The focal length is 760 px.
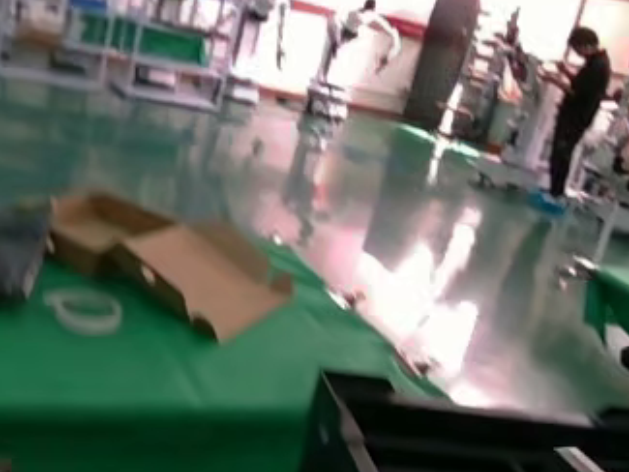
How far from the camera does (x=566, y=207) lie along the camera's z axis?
6733mm

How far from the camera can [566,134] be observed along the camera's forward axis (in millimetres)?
6577

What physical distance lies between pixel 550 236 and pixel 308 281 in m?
4.881

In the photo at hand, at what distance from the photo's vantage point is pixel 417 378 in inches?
42.81

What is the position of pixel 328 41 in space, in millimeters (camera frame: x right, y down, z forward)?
(150, -2179, 8384)

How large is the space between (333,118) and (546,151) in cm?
246.4

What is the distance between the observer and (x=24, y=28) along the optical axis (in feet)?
22.151

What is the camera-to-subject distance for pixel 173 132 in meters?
5.908

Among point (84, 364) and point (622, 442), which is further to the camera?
point (84, 364)

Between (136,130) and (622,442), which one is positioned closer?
(622,442)

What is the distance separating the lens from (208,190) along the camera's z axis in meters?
4.721

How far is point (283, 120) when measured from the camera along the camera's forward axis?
7629mm

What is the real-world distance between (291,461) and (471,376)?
2.365 metres

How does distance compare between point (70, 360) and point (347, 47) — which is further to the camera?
point (347, 47)

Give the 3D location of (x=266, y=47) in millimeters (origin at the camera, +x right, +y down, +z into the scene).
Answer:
(-528, -2058, 8125)

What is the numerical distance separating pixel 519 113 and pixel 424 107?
6.061 feet

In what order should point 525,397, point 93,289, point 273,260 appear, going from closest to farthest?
point 93,289
point 273,260
point 525,397

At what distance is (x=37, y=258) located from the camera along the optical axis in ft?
3.322

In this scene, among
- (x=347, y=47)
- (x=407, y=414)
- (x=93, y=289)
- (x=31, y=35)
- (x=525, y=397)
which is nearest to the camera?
(x=407, y=414)

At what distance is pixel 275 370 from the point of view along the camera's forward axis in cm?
100.3

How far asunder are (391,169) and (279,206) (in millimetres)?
2133

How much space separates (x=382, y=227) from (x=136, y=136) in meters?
1.974

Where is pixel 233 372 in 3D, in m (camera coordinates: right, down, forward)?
(-0.103, 0.168, 0.964)
